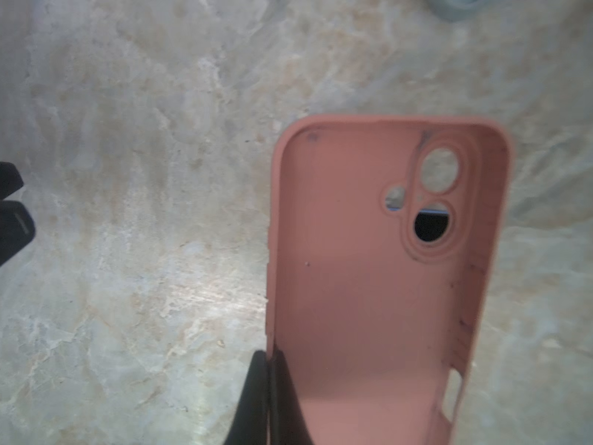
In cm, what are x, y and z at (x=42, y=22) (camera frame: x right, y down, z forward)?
(-16.8, -12.5, 14.6)

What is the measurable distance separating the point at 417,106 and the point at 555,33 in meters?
0.066

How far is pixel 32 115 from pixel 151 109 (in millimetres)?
92

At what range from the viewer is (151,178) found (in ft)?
0.512

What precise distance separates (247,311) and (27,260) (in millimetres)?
177

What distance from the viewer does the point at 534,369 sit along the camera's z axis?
6.27 inches

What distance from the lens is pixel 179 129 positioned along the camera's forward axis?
0.496 feet

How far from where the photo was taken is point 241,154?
151 mm

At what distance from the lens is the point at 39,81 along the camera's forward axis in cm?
15.1

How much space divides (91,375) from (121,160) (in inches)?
6.32

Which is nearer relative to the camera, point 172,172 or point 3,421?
point 172,172

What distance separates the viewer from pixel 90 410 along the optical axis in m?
0.184

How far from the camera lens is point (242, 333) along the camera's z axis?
167 mm

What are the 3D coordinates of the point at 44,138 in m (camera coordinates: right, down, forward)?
(-0.178, -0.056, 0.156)

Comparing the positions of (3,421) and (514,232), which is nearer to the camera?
(514,232)

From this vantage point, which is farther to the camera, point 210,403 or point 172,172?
point 210,403

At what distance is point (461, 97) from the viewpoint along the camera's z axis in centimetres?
14.2

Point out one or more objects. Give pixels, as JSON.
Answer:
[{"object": "pink phone case", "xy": [374, 277]}]
